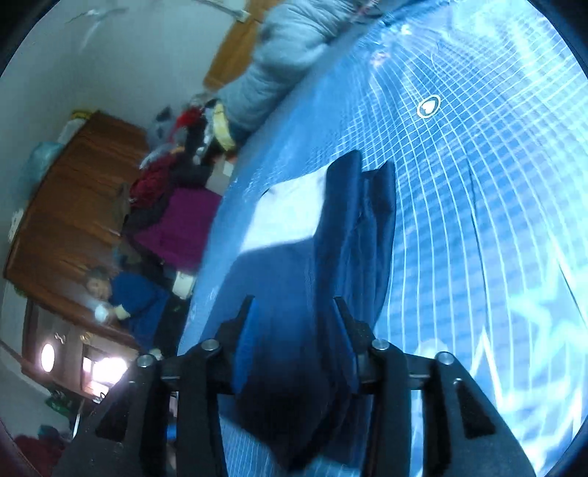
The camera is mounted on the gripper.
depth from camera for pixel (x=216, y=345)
7.3 centimeters.
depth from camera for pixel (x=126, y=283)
105.6 centimeters.
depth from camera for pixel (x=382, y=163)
20.6 centimeters.
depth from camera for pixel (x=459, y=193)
12.2 centimeters.
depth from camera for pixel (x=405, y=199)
16.6 centimeters.
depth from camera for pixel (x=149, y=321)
108.0 centimeters.
